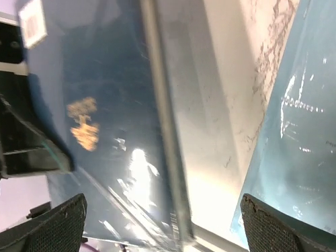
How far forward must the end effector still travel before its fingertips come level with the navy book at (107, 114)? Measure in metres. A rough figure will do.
about 0.05 metres
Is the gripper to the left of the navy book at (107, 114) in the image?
no
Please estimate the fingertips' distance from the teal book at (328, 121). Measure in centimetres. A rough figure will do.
about 10 centimetres
